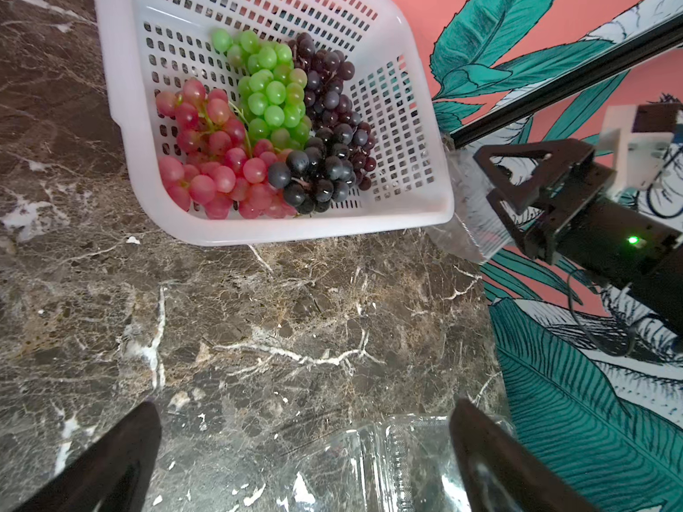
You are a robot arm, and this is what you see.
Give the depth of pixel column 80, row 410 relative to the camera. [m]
0.173 m
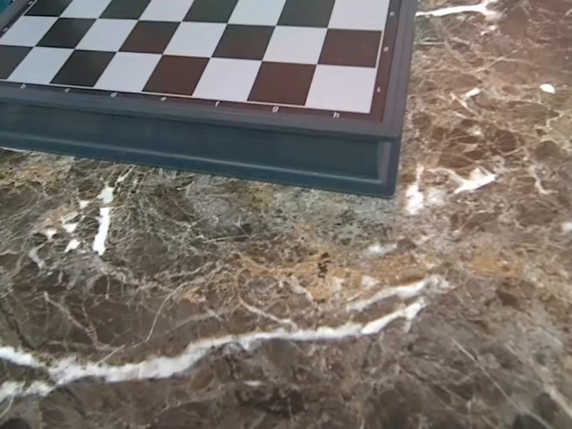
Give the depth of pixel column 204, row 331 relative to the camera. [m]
0.197 m
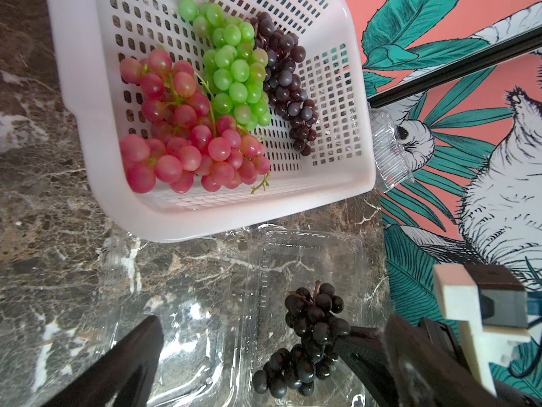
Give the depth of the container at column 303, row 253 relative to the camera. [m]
0.370 m
